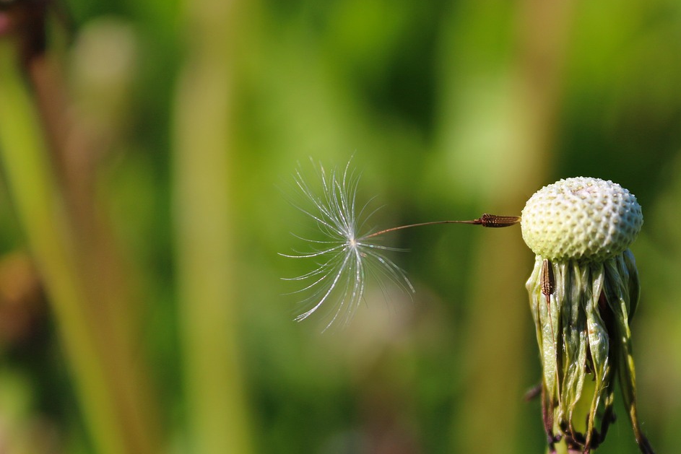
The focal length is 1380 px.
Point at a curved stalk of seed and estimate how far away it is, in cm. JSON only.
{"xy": [481, 221], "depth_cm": 8.6}
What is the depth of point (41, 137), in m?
0.123
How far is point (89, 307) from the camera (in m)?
0.135
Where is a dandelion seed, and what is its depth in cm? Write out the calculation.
Pixel: (350, 250)
Endpoints: (293, 281), (513, 216)
Size in pixels = √((513 − 293)² + (281 − 216)²) = 229 px
True size ≈ 1.8 cm
Depth = focal length × true size ÷ size in pixels = 1380 × 1.8 ÷ 229 = 10.8 cm
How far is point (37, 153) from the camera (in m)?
0.125
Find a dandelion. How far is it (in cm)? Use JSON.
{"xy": [585, 307], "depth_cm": 8.6}
